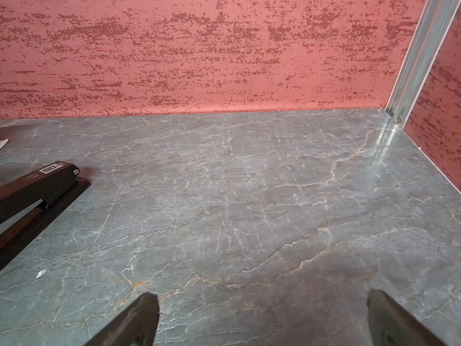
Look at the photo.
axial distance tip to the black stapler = 0.151 meters
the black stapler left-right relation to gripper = left
